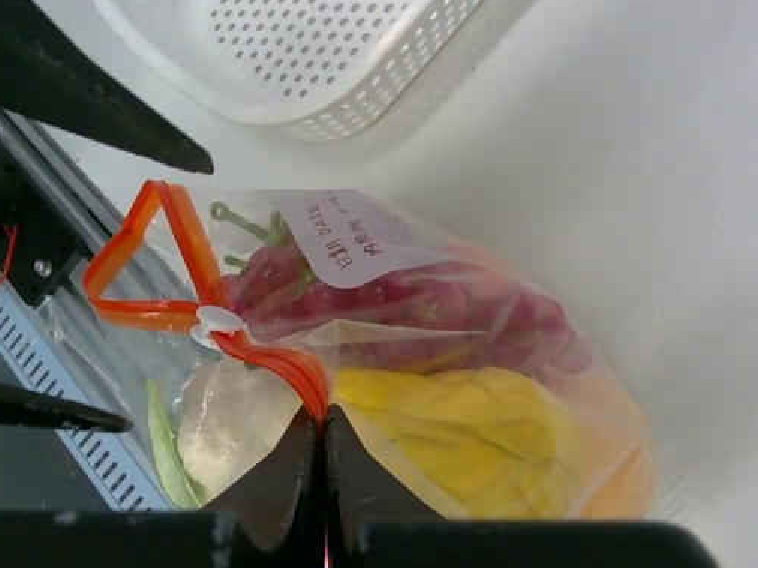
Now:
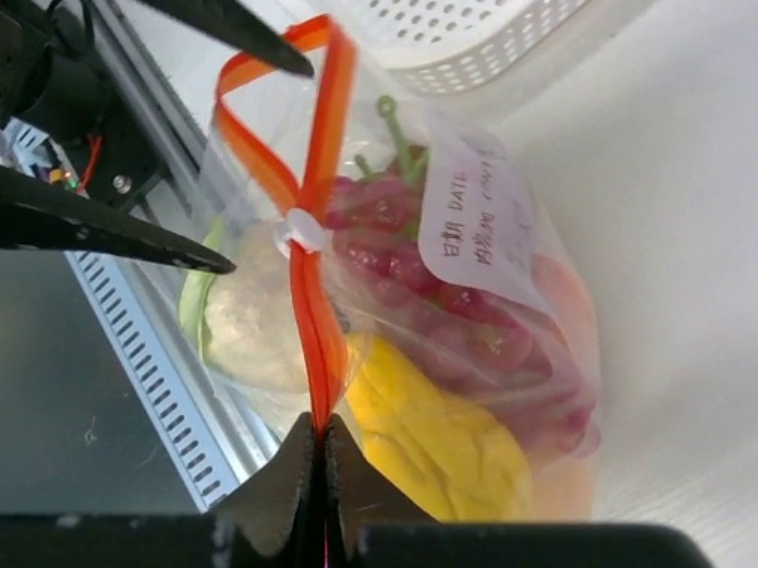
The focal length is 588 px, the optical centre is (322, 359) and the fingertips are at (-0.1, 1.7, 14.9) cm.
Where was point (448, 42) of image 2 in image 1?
[323, 94]
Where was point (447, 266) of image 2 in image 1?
[349, 274]
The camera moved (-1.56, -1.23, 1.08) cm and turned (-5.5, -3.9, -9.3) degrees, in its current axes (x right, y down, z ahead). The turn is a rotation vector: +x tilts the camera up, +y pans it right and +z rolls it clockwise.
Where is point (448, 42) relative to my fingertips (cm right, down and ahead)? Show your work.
Match in image 1: (323, 94)
Lens distortion: small
With the camera's turn undone = (323, 94) rotated by (5.5, 3.9, 9.3) degrees = (414, 29)
Shift in x = 414 - 448 = -34 px
Pixels from centre = 414 - 322 = 92 px
Depth = (focal length * move right - pixels from centre * move ahead) / shift = (588 * (-1.56) - 92 * 1.08) / (-34) = (-917.28 - 99.36) / (-34) = -1016.64 / (-34) = 29.9 cm
Right of the camera = (x - centre x) * depth / focal length = (448 - 322) * 29.9 / 588 = 6.4 cm
Down from the camera = (y - centre y) * depth / focal length = (42 - 359) * 29.9 / 588 = -16.1 cm
Offset = (right, down, depth) - fingertips = (6.4, -16.1, 29.9) - (-0.1, 1.7, 14.9) = (6.5, -17.8, 15.0) cm
Between the fingers? no
